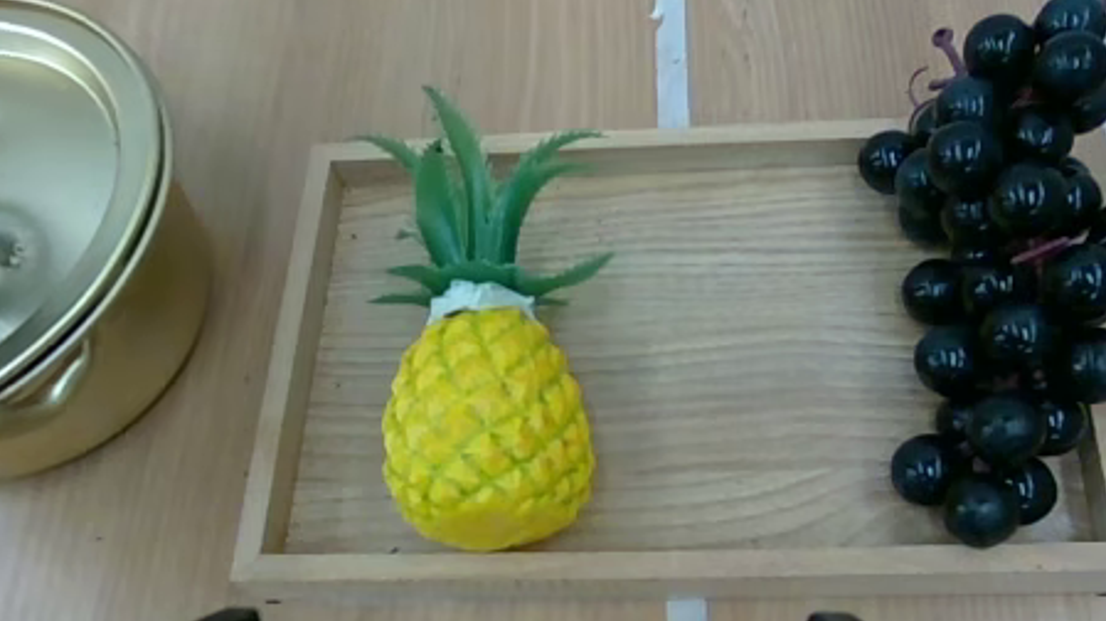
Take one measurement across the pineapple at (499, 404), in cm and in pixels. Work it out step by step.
Real size ≈ 11.4 cm
Edges: (487, 160), (506, 547)
Apparent size = √((506 - 487)² + (547 - 160)²) = 387 px
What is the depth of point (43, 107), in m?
0.30
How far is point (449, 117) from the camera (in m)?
0.28
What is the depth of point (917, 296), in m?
0.30
